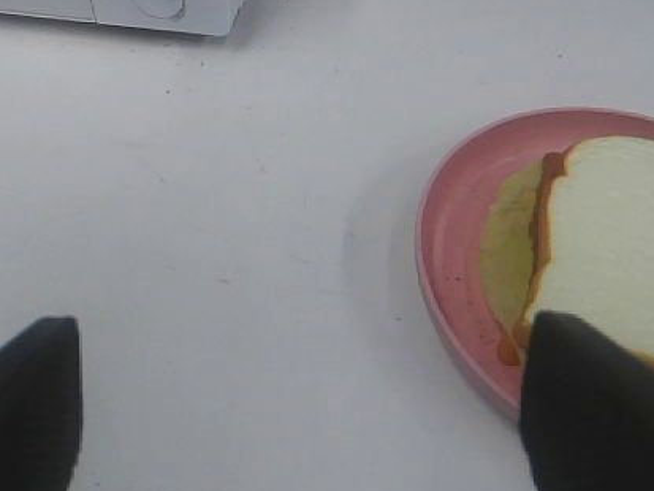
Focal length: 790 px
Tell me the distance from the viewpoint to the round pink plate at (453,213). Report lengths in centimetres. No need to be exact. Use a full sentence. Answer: Seen from the camera, the round pink plate at (453,213) lies at a depth of 43 cm.
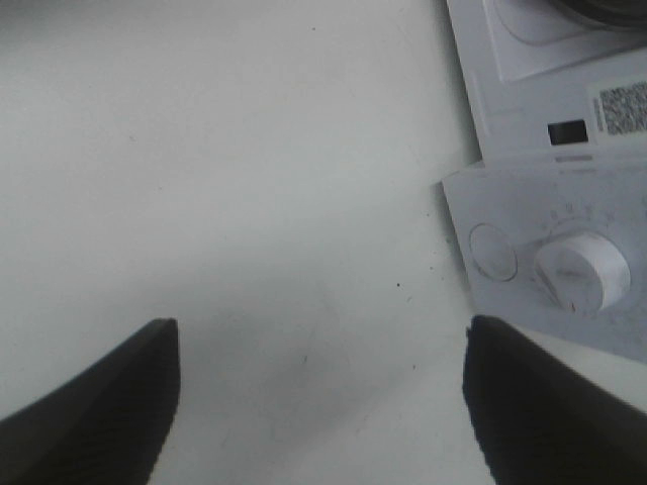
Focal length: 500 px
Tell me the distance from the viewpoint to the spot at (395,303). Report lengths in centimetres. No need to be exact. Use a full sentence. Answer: Seen from the camera, the spot at (395,303) lies at a depth of 32 cm.
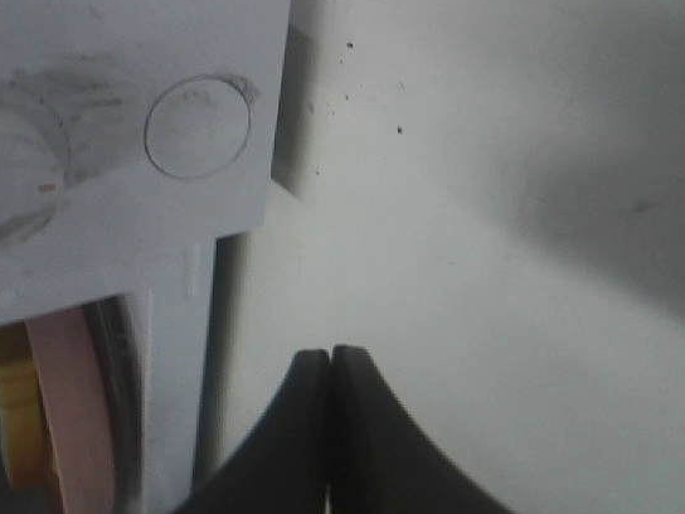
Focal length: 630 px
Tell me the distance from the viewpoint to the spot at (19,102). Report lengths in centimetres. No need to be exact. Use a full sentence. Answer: Seen from the camera, the spot at (19,102) lies at a depth of 16 cm.
